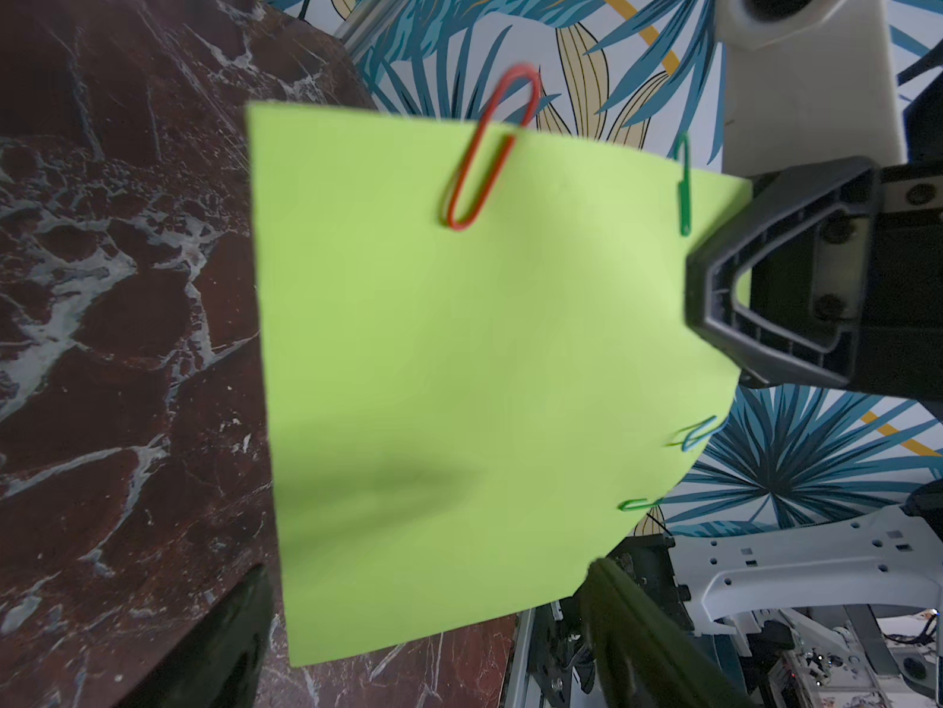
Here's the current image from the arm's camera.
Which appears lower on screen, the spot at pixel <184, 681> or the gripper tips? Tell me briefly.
The spot at pixel <184, 681> is lower in the picture.
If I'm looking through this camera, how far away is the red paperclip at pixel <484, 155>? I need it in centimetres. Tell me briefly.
I'd estimate 5.7 cm.
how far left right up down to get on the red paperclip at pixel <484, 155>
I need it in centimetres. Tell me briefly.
Just 0.8 cm to the right and 8.5 cm up.
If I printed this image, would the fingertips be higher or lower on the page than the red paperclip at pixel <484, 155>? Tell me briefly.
In the image, the fingertips appear lower than the red paperclip at pixel <484, 155>.
